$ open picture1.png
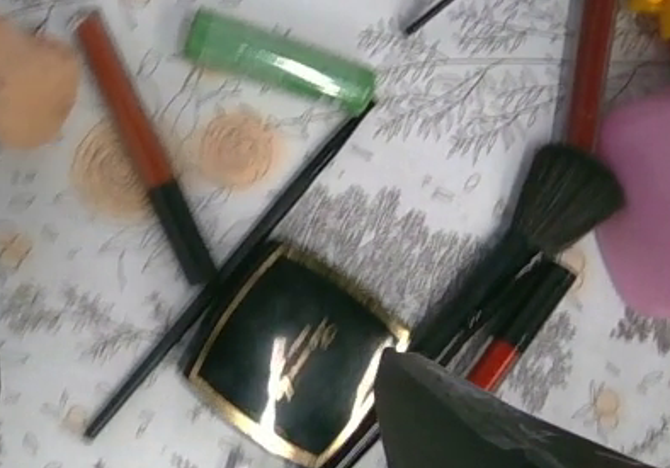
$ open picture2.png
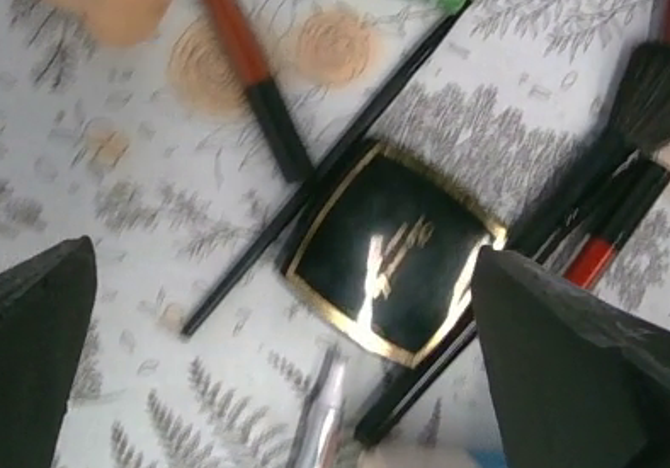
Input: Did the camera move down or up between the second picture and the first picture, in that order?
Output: up
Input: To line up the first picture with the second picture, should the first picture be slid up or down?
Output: up
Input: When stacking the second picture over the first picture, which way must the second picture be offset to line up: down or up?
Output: down
